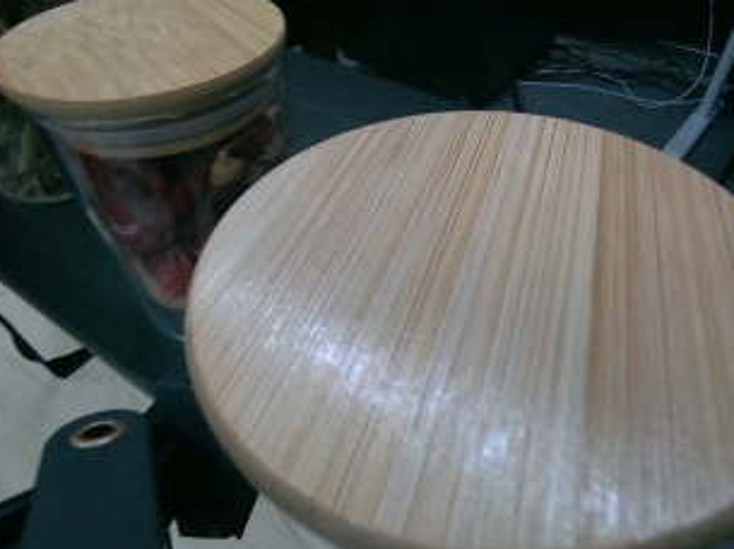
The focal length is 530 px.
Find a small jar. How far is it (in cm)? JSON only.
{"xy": [145, 78], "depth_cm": 11.2}
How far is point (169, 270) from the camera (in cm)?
15.3
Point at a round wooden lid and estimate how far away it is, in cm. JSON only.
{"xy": [506, 340], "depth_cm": 7.0}
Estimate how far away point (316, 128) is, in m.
0.256
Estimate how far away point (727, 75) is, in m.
1.699
